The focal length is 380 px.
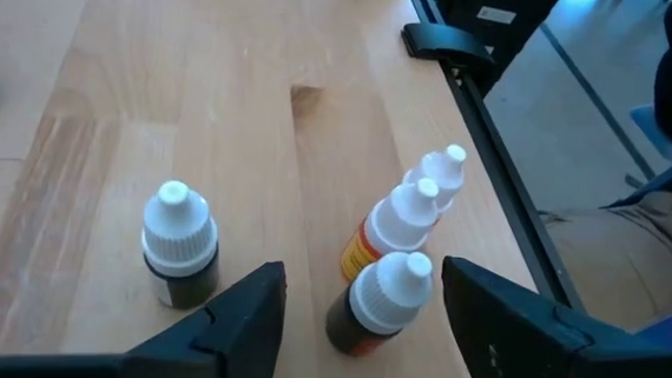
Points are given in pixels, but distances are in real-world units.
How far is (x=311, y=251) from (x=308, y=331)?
0.092 ft

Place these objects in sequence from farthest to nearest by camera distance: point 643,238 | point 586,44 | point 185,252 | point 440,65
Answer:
point 586,44
point 643,238
point 440,65
point 185,252

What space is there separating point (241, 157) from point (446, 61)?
0.146 meters

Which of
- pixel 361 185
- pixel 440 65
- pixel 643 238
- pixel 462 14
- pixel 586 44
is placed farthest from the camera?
pixel 586 44

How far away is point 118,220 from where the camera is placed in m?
0.122

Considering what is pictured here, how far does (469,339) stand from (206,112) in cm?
13.0

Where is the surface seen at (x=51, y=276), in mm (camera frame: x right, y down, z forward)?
(-83, 25, 107)

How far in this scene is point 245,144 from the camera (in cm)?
15.5

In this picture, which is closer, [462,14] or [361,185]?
[361,185]

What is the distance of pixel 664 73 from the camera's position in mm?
494

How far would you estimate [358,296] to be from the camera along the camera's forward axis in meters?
0.096

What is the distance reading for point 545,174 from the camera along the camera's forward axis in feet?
4.913

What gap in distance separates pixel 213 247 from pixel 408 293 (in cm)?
4.9

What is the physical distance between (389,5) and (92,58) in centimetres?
18.1

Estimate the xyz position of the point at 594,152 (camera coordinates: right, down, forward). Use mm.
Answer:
(1128, -159, 1686)

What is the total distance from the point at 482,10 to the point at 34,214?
45.7cm

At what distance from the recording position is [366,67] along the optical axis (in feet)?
0.680

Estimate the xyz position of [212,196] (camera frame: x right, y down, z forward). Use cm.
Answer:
(-4.5, 0.3, 13.7)

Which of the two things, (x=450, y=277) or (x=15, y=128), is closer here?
(x=450, y=277)

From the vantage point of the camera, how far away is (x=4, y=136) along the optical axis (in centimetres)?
12.9

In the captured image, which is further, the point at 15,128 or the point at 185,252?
the point at 15,128

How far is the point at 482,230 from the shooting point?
0.532 feet

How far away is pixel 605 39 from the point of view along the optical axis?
96.16 inches
